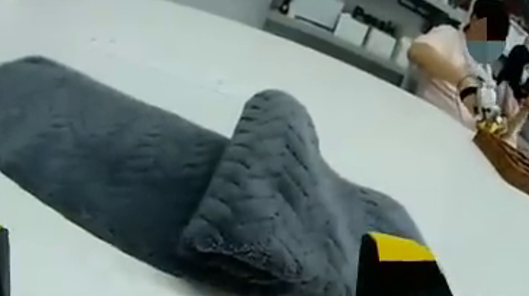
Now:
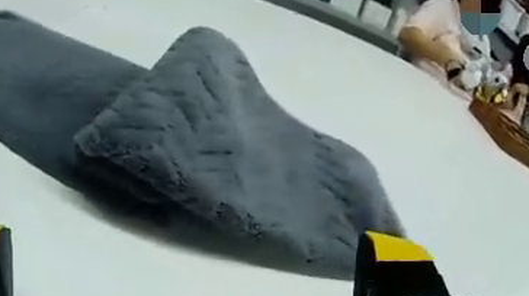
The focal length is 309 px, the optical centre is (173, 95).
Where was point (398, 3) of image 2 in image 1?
[402, 31]
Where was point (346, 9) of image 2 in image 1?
[351, 39]
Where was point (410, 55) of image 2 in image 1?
[416, 85]
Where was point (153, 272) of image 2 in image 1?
out of view
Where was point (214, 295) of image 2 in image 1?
out of view
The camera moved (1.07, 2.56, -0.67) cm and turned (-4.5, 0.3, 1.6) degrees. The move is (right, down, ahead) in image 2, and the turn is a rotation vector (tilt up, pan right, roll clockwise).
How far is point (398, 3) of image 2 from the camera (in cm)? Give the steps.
Match in image 1: (402, 31)
Lens distortion: too large to triangulate
Estimated depth ≈ 211.6 cm
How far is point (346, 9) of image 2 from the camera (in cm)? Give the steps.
Match in image 1: (351, 39)
Lens distortion: too large to triangulate
Estimated depth ≈ 192.4 cm
